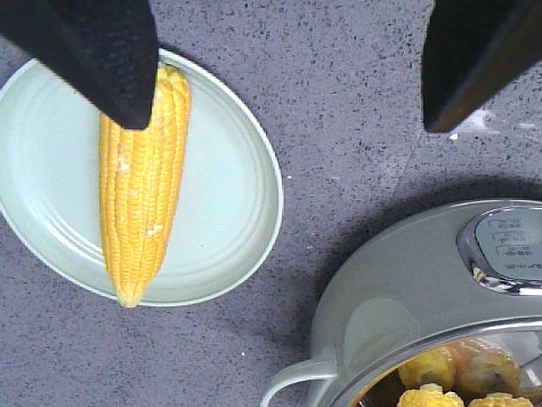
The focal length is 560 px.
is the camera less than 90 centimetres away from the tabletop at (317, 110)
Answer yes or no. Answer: yes
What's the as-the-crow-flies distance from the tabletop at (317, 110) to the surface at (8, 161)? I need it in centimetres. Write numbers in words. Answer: twenty-one centimetres
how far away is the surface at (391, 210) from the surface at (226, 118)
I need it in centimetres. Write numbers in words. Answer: thirteen centimetres
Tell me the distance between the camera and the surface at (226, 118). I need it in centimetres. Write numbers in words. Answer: thirty-seven centimetres
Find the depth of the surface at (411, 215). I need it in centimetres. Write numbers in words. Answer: forty centimetres
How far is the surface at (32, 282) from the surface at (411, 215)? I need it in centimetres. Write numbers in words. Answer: thirty-one centimetres
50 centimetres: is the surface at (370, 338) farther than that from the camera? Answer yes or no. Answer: no
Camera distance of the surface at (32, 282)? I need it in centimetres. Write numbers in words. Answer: forty-seven centimetres
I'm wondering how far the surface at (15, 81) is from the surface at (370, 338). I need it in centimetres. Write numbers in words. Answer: twenty-six centimetres
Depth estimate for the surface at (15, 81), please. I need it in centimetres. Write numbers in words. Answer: thirty-five centimetres
